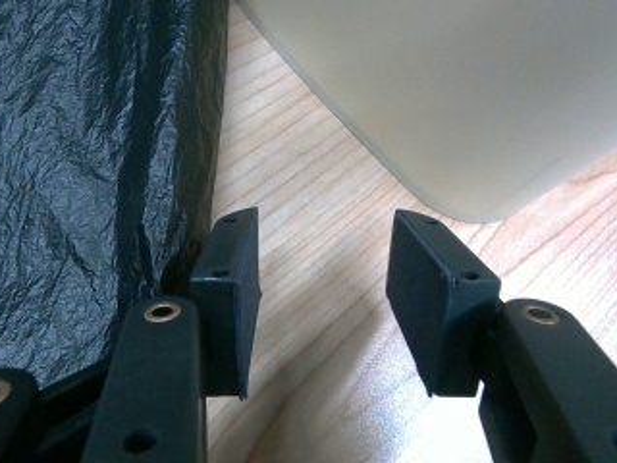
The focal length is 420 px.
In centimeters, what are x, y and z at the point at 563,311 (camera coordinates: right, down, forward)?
(4.2, 1.3, 7.0)

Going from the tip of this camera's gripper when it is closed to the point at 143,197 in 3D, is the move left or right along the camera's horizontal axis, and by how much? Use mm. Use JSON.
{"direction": "left", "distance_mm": 46}

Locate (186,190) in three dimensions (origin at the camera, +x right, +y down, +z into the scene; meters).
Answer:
(-0.032, -0.011, 0.107)

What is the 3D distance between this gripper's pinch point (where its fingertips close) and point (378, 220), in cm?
2.4

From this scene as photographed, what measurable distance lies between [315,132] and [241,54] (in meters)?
0.039

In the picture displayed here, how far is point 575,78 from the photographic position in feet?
0.274

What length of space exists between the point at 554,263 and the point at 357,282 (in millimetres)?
63

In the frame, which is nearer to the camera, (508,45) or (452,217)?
(508,45)

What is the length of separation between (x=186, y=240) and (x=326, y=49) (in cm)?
7.1

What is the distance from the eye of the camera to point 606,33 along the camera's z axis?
7.6cm

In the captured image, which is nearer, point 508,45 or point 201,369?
point 201,369

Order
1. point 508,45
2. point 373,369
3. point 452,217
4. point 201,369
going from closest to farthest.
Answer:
point 201,369 → point 508,45 → point 373,369 → point 452,217

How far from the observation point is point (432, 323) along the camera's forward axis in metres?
0.077

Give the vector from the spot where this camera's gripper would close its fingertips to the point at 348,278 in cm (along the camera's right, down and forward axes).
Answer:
(0.7, 0.7, 0.5)

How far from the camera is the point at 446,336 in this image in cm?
7.4

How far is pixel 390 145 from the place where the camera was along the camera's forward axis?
0.419 feet

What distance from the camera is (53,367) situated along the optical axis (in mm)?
94

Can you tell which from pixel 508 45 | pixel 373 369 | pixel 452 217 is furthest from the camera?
pixel 452 217

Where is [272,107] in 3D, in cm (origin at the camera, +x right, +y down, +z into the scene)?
(-1.2, -4.1, 13.7)

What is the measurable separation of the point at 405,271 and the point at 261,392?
46 millimetres

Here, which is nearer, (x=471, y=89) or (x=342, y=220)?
(x=471, y=89)

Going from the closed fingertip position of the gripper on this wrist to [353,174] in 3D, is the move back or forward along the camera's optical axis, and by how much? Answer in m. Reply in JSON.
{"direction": "forward", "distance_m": 0.019}

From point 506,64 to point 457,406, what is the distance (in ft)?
0.269

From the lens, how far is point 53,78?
0.118 m

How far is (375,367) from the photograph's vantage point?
0.358ft

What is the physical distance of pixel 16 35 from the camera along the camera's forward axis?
0.396ft
